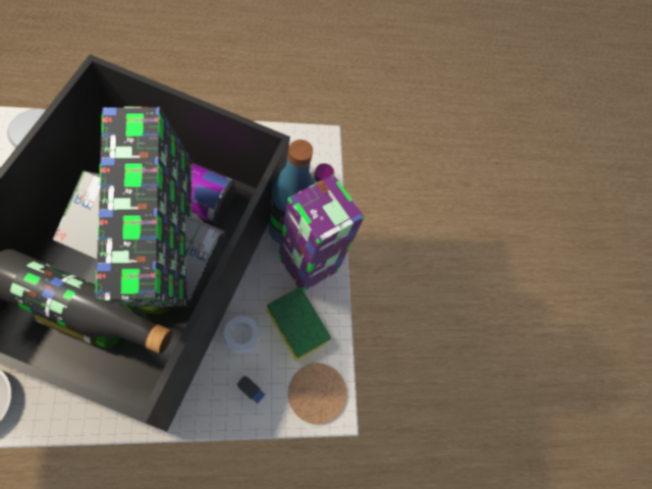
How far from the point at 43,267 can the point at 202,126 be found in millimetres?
286

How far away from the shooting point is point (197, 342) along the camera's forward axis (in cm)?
64.2

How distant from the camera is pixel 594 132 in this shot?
89.02 inches

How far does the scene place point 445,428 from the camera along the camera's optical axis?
5.482ft

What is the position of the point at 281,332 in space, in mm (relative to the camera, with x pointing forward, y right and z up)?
(748, -65, -128)

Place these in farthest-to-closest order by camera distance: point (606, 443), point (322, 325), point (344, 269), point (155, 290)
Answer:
point (606, 443) → point (344, 269) → point (322, 325) → point (155, 290)

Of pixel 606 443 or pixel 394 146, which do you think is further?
pixel 394 146

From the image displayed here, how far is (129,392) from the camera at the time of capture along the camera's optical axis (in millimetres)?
702

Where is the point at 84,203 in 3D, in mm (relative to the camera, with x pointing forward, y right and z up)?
(624, -294, 50)

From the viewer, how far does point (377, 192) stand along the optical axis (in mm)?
1981

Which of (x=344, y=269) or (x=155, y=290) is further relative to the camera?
(x=344, y=269)

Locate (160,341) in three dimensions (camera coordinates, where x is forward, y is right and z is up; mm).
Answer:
(599, -193, -113)

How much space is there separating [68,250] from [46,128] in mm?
189

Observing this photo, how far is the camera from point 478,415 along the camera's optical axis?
67.06 inches

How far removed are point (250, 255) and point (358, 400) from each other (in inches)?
40.82

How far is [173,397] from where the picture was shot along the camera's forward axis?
0.64 m

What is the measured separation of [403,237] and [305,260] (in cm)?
126.7

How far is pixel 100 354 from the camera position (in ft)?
2.35

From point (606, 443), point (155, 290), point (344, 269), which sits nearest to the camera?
point (155, 290)

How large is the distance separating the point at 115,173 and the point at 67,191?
0.33 m

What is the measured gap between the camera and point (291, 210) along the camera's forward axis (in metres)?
0.64

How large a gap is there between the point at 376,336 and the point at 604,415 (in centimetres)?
83.2
